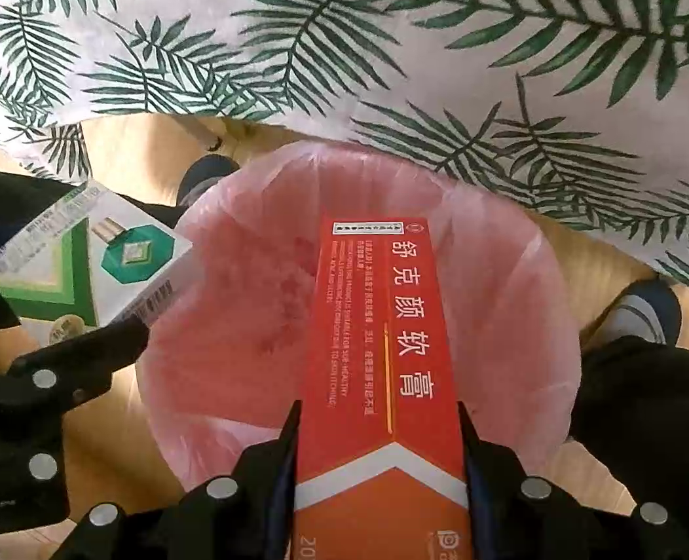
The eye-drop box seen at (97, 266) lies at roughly 5.2 inches from the camera.
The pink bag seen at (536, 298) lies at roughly 9.5 inches from the camera.
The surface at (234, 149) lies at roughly 25.4 inches from the camera.
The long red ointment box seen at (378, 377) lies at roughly 4.1 inches from the camera.
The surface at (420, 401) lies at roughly 3.9 inches from the camera.
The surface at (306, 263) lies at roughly 16.5 inches from the camera.
